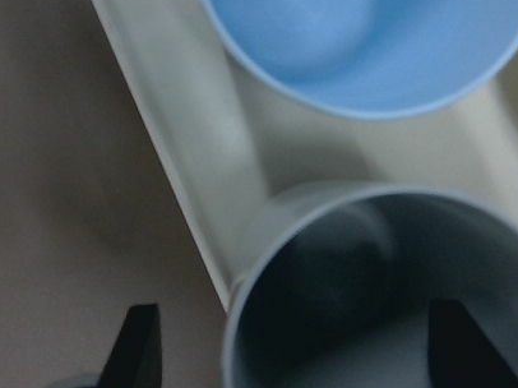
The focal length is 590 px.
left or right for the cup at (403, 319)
right
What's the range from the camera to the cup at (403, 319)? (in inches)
7.4
